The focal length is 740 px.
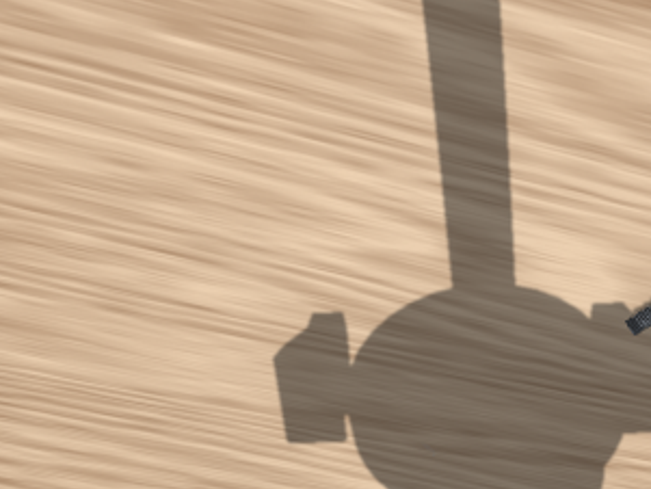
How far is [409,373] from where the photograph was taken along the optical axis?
199mm

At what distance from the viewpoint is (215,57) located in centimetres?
16.3

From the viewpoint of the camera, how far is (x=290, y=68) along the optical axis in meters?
0.163

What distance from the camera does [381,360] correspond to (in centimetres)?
19.7

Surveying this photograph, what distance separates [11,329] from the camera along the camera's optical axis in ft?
0.664

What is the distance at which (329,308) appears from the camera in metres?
0.191

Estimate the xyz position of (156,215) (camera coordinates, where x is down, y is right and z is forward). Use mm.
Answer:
(-7, -40, 183)

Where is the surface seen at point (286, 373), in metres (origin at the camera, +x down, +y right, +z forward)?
(0.035, -0.010, 0.202)

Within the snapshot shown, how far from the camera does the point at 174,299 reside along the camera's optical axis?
0.194 meters

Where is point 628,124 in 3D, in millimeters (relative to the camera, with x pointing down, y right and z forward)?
(-27, 67, 161)

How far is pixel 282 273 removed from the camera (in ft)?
0.614

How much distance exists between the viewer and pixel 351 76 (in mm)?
163
